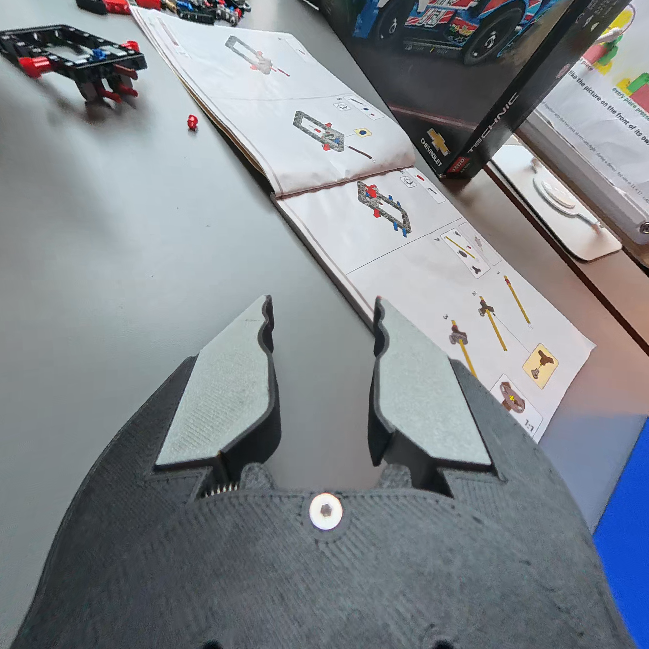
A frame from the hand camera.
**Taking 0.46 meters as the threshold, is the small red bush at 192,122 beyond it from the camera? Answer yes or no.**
no

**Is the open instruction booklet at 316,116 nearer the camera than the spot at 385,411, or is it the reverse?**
the spot at 385,411

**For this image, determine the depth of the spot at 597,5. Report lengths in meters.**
about 0.211 meters

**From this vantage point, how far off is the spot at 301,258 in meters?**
about 0.207 meters

